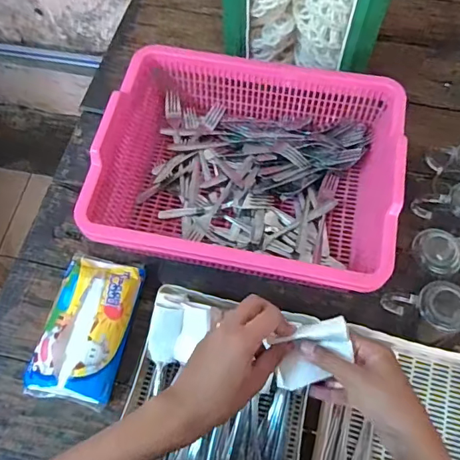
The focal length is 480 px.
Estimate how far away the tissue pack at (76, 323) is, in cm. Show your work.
Opposite edges: (105, 260), (64, 399)
Physical size ≈ 18.8 cm
Apparent size = sqrt((105 - 64)^2 + (399 - 260)^2) = 145 px
Depth = focal length * physical size / apparent size = 480 * 18.8 / 145 = 62.2 cm
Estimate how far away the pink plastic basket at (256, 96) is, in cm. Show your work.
Opposite edges: (90, 146), (403, 192)
Physical size ≈ 45.1 cm
Apparent size = sqrt((403 - 90)^2 + (192 - 146)^2) = 316 px
Depth = focal length * physical size / apparent size = 480 * 45.1 / 316 = 68.5 cm
